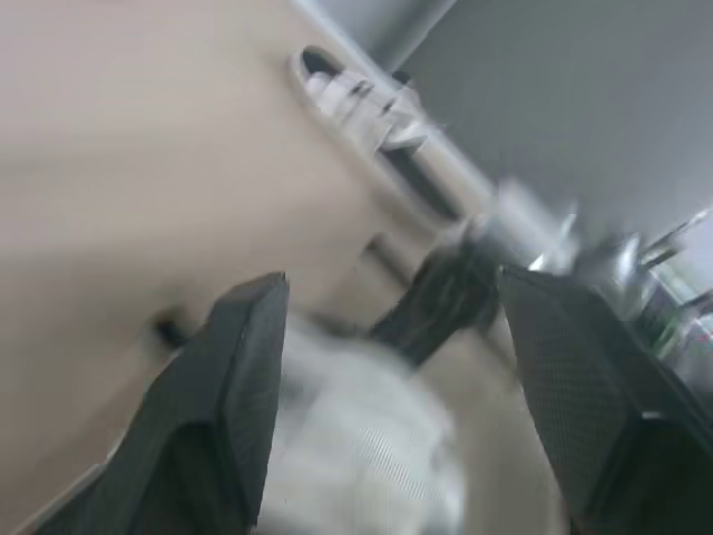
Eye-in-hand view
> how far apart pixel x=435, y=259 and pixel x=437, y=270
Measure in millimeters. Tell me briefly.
Approximately 10 mm.
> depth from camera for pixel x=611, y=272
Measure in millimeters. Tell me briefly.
Estimated at 277 mm.
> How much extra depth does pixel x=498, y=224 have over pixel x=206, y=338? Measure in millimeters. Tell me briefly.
by 167 mm
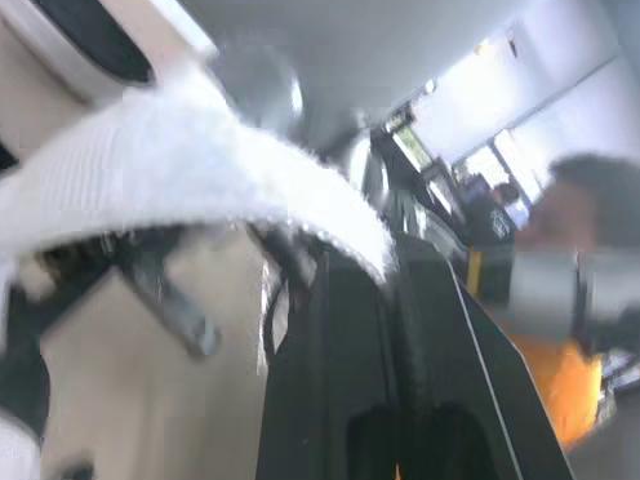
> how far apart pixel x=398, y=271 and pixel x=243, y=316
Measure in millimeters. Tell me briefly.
Approximately 274 mm.
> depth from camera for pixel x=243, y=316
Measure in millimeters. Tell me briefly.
Estimated at 335 mm.
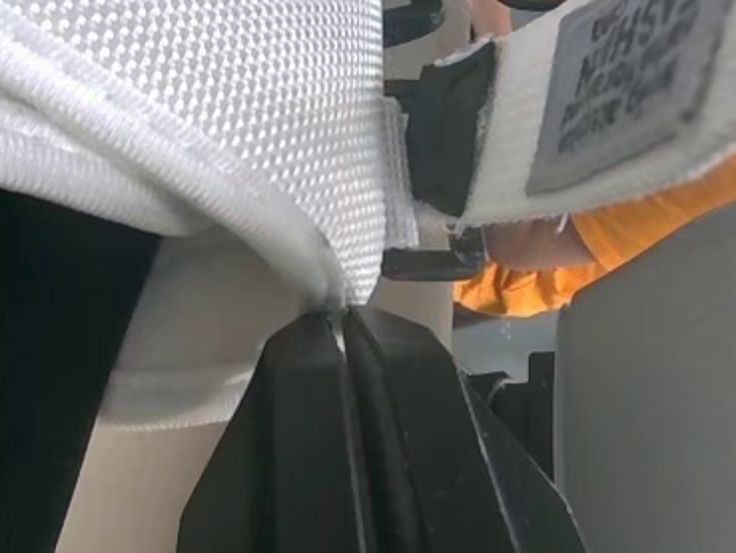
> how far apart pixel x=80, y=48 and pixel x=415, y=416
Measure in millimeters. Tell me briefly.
Approximately 45 mm.
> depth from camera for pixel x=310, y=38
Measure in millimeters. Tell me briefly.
Estimated at 101 mm.
